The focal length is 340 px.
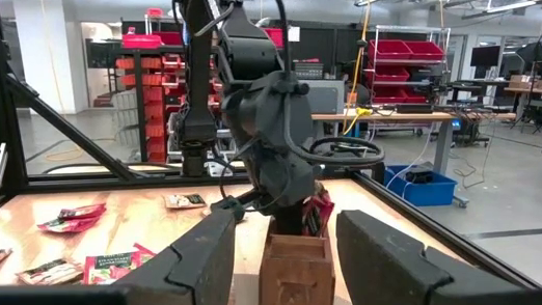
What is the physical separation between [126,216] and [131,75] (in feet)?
6.774

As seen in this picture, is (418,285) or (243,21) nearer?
(418,285)

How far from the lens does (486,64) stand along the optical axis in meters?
4.525

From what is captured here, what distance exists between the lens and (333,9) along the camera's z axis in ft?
15.176

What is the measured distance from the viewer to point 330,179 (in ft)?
2.713

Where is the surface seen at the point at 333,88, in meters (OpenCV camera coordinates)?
(0.385, -0.394, 2.108)

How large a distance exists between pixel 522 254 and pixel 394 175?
3.511 ft

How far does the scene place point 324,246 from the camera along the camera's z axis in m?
0.383

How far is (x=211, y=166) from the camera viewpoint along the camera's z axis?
31.12 inches

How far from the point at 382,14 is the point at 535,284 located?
5106 millimetres

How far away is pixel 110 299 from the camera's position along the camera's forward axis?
0.108 feet

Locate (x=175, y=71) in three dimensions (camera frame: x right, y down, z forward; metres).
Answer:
(-0.678, -0.580, 2.360)

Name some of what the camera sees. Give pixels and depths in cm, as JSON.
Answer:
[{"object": "wooden tray", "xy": [297, 272], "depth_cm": 35.7}]

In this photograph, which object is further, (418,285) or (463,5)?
(463,5)

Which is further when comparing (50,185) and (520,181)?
(520,181)

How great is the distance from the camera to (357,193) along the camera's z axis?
29.26 inches

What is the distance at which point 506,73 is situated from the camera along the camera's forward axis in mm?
4883

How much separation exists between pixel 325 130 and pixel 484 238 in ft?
4.448
